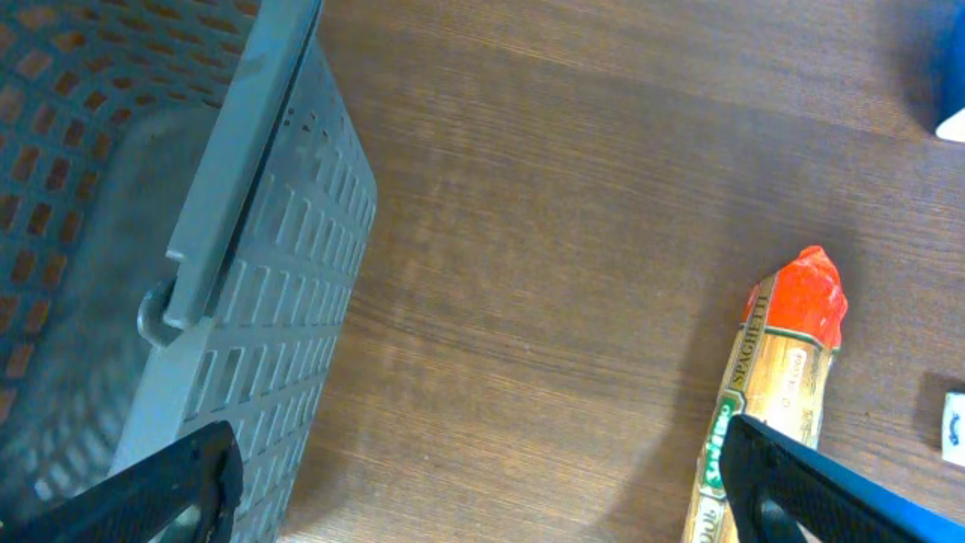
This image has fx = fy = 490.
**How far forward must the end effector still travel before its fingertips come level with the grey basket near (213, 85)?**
34.1 cm along the approach axis.

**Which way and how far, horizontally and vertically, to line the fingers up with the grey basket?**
21.6 cm left and 3.6 cm up, then it's aligned.

